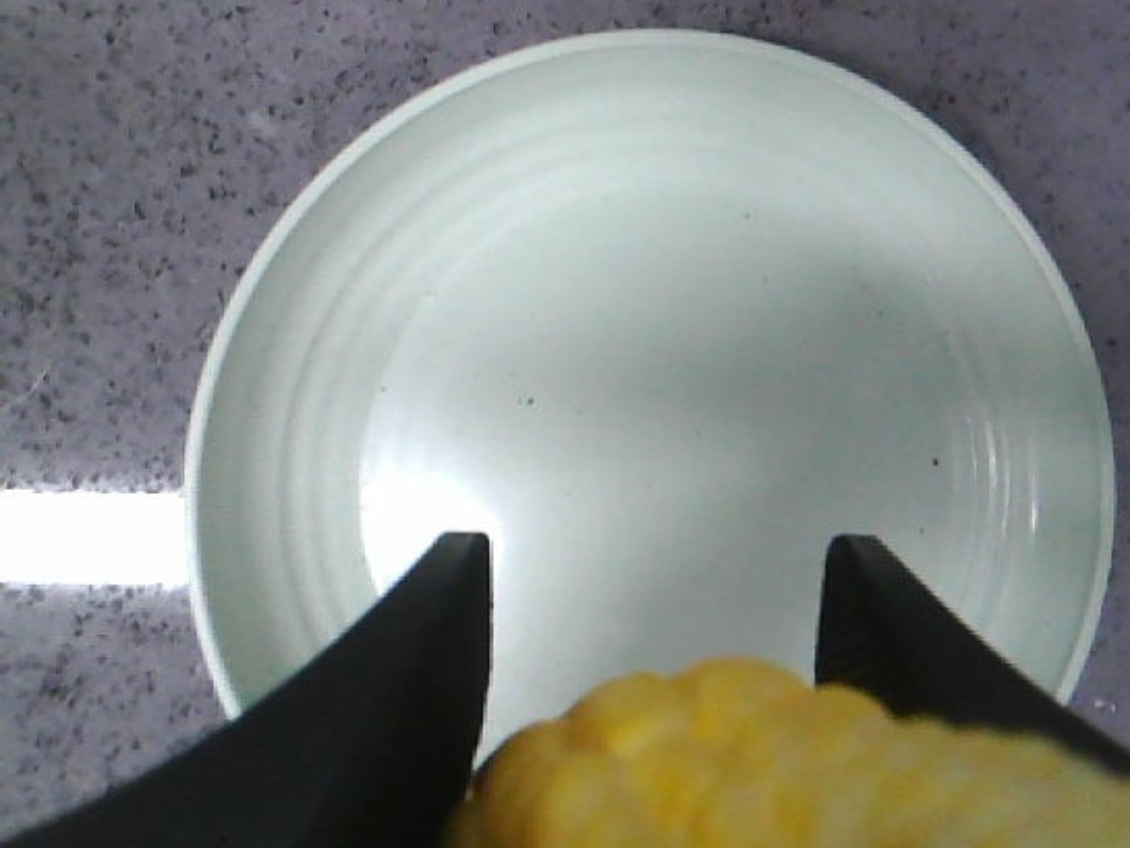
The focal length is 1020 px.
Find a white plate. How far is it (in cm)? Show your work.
Location: (656, 307)
Edge pixels: (191, 424), (1087, 341)
Size in the image = sqrt((1087 - 191)**2 + (424 - 341)**2) = 900 px
Actual size ~ 19.2 cm
Depth = focal length * actual size / size in the image = 1020 * 19.2 / 900 = 21.8 cm
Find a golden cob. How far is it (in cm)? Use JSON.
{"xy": [726, 770], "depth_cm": 7.4}
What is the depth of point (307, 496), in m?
0.229
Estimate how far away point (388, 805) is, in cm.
7.4
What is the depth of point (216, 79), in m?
0.236
